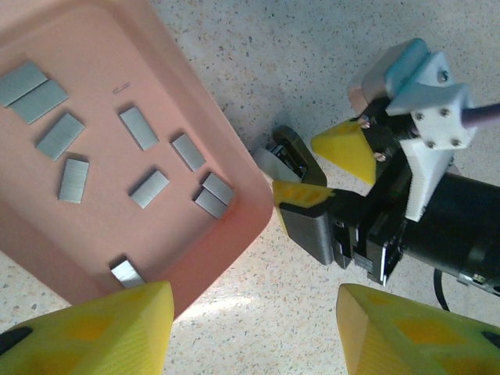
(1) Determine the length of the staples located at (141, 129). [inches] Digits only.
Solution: 1.1
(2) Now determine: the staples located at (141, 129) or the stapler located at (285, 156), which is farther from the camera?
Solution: stapler
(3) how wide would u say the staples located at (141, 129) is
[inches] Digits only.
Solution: 0.5
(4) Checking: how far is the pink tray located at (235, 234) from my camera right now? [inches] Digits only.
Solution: 8.7
